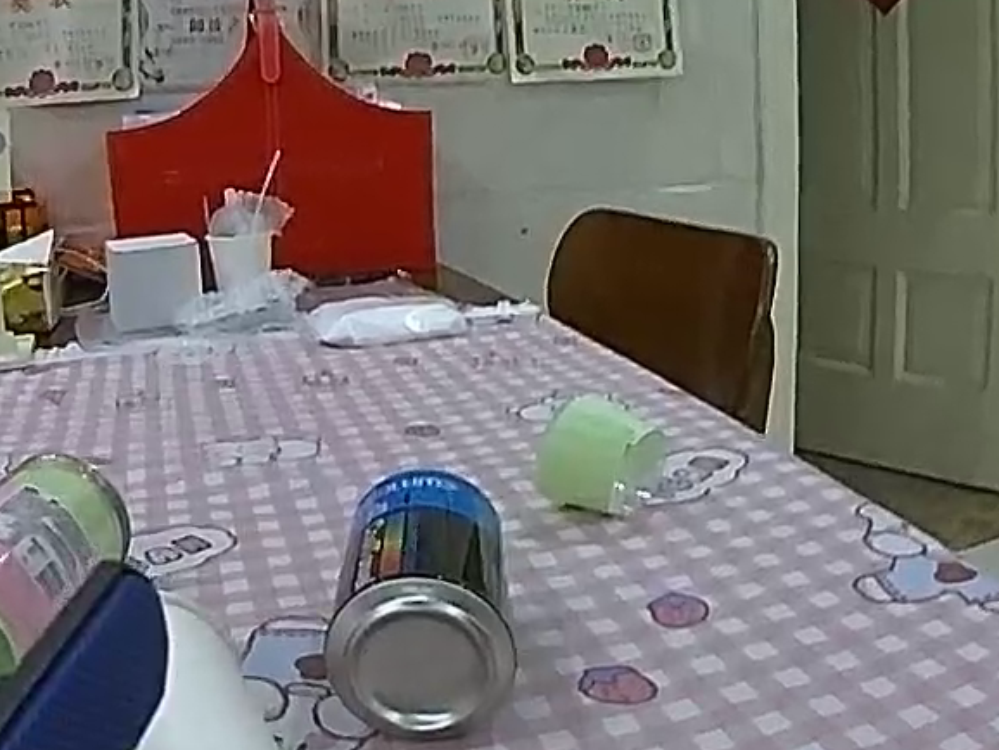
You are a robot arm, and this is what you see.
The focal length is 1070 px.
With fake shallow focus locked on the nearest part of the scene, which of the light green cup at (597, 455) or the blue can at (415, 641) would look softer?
the light green cup
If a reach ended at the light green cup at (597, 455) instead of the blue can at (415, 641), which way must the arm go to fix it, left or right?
left
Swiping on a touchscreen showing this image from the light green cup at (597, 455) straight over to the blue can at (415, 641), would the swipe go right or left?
left
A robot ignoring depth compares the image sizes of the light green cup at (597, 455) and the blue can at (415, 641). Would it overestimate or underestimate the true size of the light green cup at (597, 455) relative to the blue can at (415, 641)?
underestimate
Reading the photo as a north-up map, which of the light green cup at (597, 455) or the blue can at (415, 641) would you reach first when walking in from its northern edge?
the light green cup
